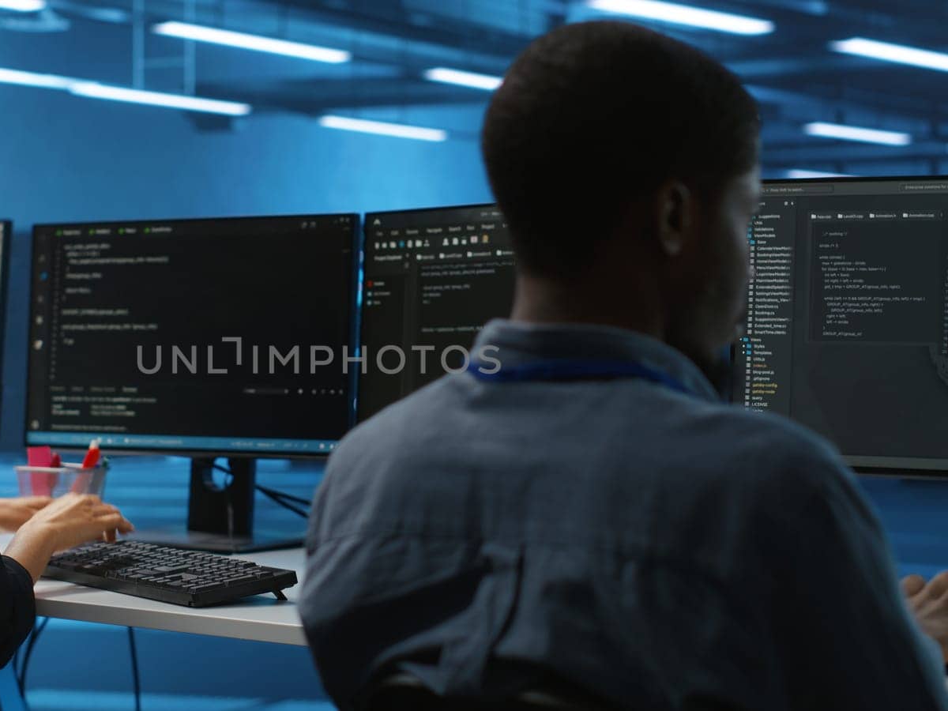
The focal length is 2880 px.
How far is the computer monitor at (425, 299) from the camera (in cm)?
430.7
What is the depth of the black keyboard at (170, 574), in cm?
386.0
